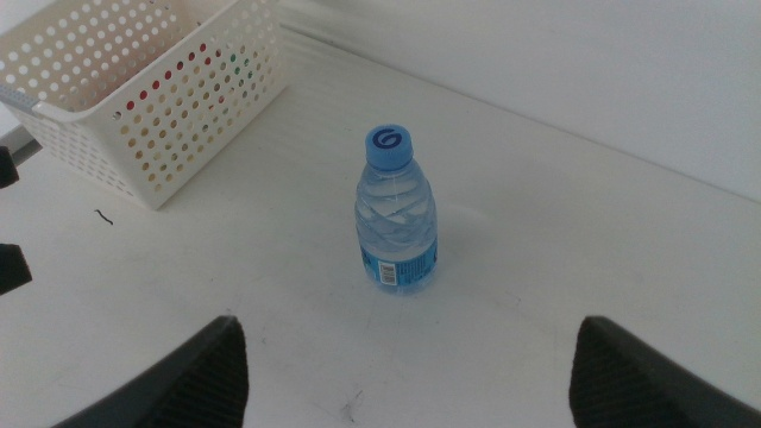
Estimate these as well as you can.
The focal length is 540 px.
Operator: Are the gripper and the bottle at pixel (395, 207) aligned to within 2.4 cm? Write 1 for yes and 0 for no.
Robot: 0
Operator: Determine how far the end effector tips are from the blue cap at pixel (387, 142). Roughly is fine. Tell me briefly.
Robot: Right now, the blue cap at pixel (387, 142) is 25 cm from the gripper tips.
